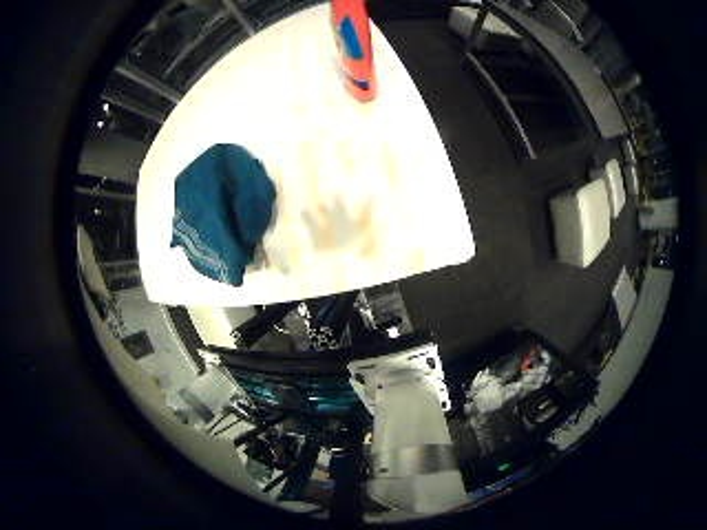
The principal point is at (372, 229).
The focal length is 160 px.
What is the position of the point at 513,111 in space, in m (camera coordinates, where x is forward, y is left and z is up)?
(0.794, -0.939, 0.738)

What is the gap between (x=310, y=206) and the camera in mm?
267

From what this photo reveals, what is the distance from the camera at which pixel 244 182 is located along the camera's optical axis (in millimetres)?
248

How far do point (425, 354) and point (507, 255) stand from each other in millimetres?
939

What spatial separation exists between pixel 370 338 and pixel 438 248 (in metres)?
0.54

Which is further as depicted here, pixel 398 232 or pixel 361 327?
pixel 361 327

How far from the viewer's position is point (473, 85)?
88.7 centimetres

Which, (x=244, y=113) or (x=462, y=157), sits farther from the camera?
(x=462, y=157)

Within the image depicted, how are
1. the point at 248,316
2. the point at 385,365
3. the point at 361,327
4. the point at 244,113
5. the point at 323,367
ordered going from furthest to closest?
the point at 248,316
the point at 361,327
the point at 244,113
the point at 323,367
the point at 385,365

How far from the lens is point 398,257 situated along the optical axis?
0.825 ft

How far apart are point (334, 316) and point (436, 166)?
337 mm

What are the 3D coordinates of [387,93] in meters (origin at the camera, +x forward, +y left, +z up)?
(0.268, -0.020, 0.235)

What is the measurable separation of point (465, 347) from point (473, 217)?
81.5 cm

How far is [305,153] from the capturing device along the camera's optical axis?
0.897ft

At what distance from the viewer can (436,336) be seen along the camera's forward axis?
32.26 inches

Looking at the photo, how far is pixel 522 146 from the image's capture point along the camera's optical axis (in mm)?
798

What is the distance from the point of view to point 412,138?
10.25 inches

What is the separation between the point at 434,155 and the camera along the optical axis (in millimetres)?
256

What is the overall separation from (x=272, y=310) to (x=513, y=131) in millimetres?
1533

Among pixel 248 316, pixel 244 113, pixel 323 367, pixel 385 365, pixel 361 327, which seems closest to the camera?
pixel 385 365

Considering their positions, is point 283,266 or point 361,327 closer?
point 283,266

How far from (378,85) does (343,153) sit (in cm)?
16.3

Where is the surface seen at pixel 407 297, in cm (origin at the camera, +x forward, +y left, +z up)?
(84.5, -16.6, -42.3)
